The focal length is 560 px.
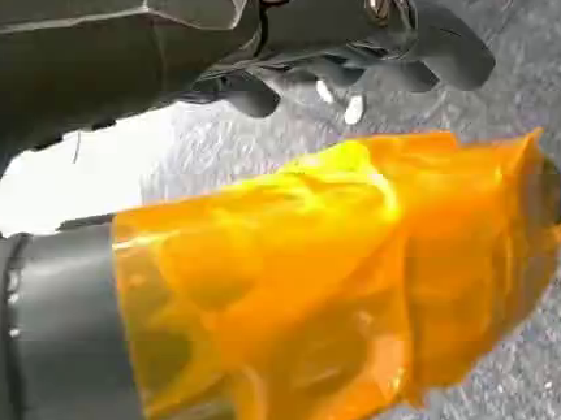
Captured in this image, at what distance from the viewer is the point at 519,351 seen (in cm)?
56.4

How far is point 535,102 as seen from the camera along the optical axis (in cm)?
58.4

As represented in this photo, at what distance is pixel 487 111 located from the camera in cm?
64.0

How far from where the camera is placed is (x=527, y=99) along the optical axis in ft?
1.95

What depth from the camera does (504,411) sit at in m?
0.57

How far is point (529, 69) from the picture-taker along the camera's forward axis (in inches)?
23.53

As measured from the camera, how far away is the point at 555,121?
1.842 feet

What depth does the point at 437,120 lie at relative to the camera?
710mm
